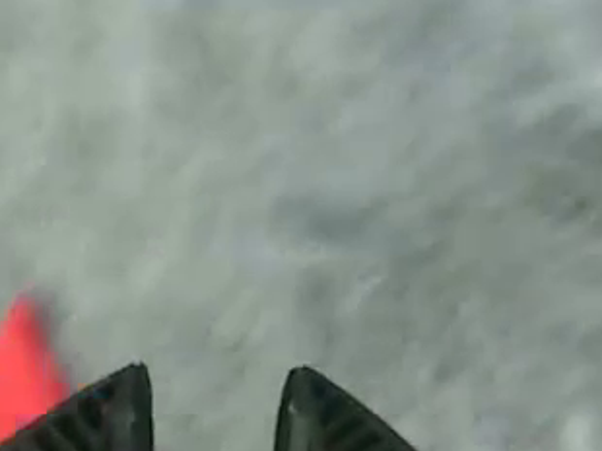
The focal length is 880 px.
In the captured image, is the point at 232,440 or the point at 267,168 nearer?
the point at 267,168

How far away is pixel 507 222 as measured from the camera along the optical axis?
0.158 m

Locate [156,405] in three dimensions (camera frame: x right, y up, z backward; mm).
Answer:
(-27, -34, -165)

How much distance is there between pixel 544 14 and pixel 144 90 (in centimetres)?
6.3

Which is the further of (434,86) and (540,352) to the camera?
(540,352)

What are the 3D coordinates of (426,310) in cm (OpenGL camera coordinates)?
(2.3, -1.5, -16.4)

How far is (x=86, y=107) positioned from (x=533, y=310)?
0.288 feet

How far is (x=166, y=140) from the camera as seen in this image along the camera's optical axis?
0.472 ft

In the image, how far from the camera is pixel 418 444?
0.177m

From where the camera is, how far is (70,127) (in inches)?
5.55

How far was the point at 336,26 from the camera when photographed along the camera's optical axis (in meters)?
0.140

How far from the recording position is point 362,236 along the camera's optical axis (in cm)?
15.6

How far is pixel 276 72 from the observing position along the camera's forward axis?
0.141 meters

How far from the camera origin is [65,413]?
11.1cm

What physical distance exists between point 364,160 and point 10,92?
0.059m

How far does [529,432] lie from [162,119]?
95 millimetres

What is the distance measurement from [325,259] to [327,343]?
17 millimetres

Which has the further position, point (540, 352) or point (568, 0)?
point (540, 352)

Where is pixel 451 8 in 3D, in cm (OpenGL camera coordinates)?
(2.3, 3.3, -14.1)

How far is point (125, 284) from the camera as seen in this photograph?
0.505 feet

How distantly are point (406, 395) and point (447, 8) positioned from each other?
0.238ft
